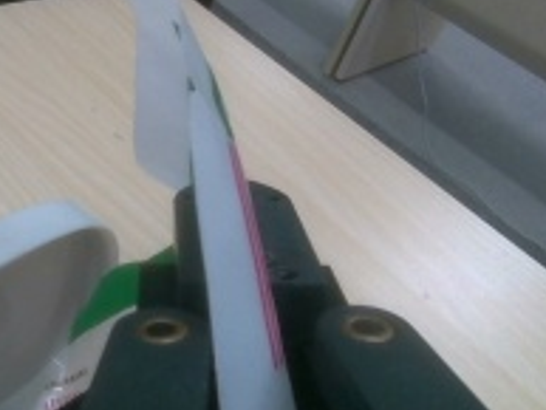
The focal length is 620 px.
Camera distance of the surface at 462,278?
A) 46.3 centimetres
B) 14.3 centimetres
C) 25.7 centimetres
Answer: A
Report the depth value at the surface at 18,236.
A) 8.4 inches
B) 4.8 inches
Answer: B
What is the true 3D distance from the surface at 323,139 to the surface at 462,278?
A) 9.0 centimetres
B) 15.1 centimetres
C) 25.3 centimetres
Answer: B
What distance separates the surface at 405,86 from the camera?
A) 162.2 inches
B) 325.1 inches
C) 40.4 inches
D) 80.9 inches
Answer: D
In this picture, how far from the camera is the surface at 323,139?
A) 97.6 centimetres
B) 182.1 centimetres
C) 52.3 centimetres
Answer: C
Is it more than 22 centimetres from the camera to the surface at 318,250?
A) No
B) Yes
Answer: B
